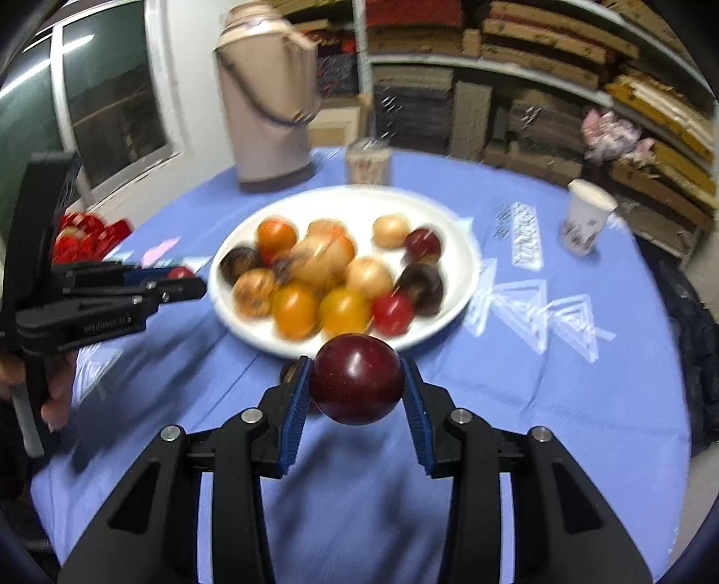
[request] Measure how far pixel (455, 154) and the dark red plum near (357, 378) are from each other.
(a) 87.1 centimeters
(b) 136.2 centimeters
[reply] b
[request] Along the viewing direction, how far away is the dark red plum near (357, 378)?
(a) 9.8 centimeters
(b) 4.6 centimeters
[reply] a
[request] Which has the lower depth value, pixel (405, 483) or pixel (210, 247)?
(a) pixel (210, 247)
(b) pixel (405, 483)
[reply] b
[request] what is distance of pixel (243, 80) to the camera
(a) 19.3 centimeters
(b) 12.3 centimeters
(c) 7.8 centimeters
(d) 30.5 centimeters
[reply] d
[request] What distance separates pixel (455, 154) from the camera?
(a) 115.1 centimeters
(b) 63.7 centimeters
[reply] a
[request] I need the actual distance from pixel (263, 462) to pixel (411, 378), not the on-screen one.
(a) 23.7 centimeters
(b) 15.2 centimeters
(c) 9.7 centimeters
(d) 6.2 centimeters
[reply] d
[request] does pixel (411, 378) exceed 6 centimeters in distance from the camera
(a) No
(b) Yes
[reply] b
